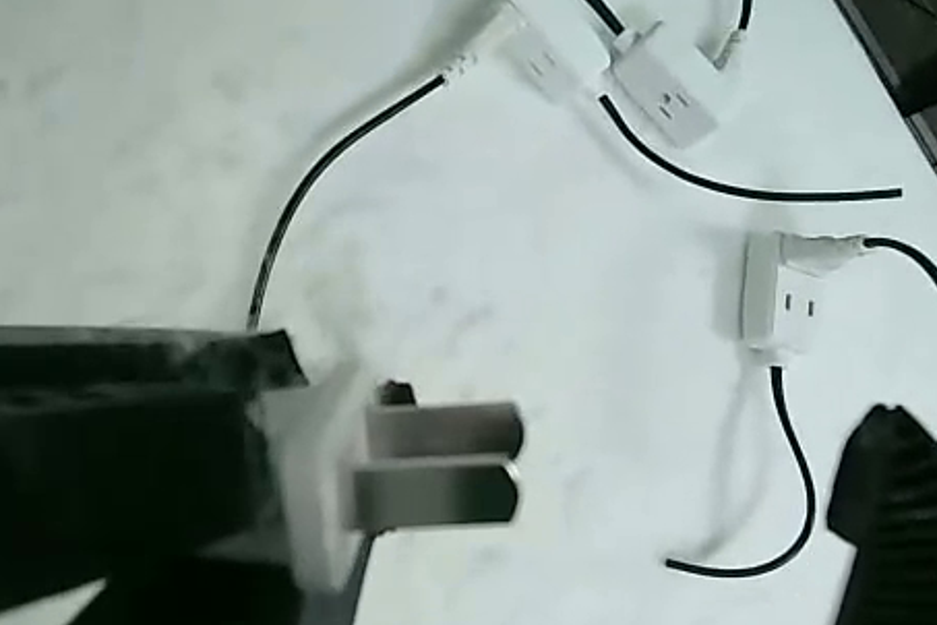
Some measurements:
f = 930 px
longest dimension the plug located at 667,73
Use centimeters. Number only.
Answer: 5.4
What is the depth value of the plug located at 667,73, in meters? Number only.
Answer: 0.387
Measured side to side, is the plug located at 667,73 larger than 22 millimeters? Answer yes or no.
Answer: yes
